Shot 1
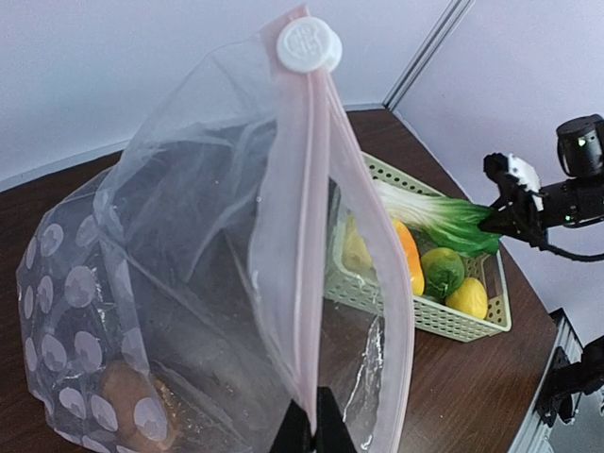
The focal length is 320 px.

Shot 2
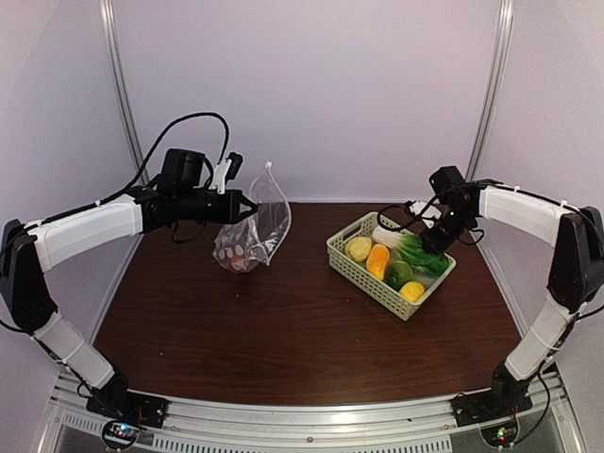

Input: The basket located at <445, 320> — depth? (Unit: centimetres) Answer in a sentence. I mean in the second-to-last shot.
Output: From the lens, the basket located at <445, 320> is about 38.9 centimeters away.
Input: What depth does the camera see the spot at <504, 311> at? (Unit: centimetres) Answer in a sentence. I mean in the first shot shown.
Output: The depth of the spot at <504, 311> is 39.7 centimeters.
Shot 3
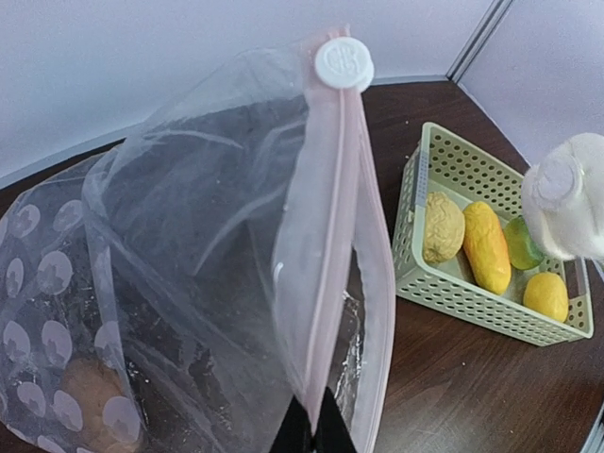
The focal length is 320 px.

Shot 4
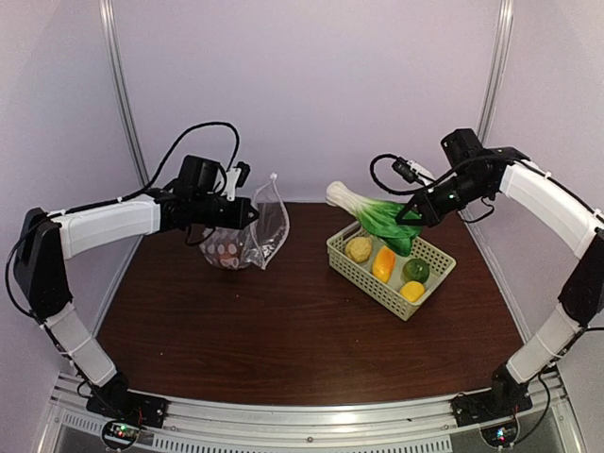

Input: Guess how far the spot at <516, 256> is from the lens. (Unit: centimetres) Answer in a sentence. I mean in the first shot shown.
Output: The camera depth at the spot at <516, 256> is 67.1 centimeters.
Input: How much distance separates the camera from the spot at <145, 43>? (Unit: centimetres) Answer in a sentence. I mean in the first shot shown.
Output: The picture puts the spot at <145, 43> at a depth of 31.2 centimeters.
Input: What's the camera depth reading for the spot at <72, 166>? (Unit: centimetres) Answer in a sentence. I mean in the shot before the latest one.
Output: The distance from the camera to the spot at <72, 166> comes out to 30.0 centimeters.
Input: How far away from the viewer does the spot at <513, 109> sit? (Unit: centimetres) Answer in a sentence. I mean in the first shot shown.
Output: From the lens, the spot at <513, 109> is about 56.8 centimeters away.
